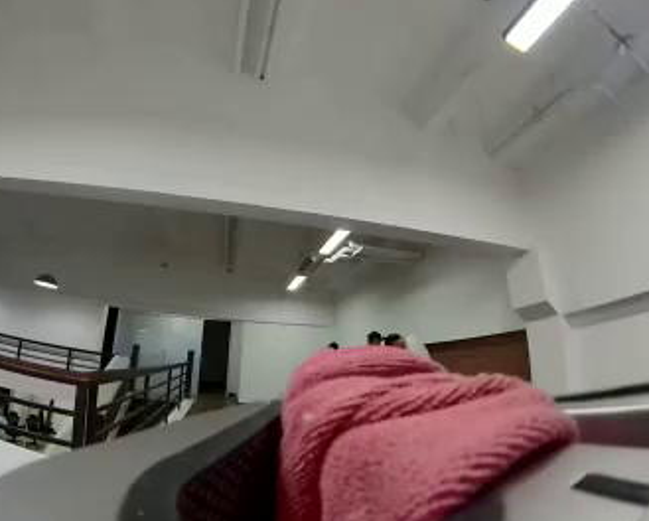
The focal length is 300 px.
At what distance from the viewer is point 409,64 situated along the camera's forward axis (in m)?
2.14

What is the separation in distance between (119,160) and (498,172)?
10.843ft

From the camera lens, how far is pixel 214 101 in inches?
76.52

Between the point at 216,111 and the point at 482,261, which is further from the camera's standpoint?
the point at 482,261

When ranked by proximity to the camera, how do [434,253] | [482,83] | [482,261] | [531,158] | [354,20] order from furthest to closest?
[434,253]
[482,261]
[531,158]
[482,83]
[354,20]

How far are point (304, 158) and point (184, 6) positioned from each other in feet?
4.96

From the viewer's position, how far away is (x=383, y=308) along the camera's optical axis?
207.01 inches

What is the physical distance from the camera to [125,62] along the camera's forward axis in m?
1.79

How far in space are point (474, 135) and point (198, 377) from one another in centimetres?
603.9

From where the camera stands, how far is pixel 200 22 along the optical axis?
1762 millimetres

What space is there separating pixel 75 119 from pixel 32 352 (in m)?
6.03

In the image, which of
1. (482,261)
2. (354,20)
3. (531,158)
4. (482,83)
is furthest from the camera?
(482,261)

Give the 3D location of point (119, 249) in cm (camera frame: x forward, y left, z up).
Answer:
(522.7, 417.7, 20.2)

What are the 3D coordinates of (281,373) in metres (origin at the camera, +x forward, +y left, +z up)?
(5.571, 0.820, -2.237)

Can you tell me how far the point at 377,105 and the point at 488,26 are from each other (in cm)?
112.0

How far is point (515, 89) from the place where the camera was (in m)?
2.15

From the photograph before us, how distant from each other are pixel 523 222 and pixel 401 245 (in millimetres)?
2190

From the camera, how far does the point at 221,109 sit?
6.375 feet

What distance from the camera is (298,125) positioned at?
211.5 centimetres

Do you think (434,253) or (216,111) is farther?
(434,253)

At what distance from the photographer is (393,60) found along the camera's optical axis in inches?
82.83

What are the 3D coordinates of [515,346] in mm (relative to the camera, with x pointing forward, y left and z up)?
(2933, -2097, -943)

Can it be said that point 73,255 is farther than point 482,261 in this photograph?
Yes
